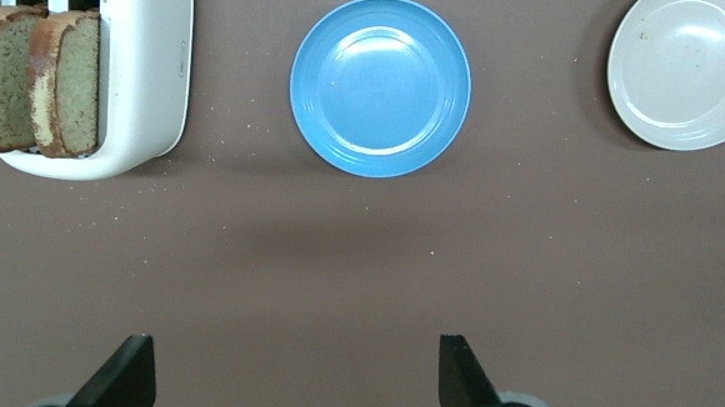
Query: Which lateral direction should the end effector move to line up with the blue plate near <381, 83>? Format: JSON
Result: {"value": "right"}
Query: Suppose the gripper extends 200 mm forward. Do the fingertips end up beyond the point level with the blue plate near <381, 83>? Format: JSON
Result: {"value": false}
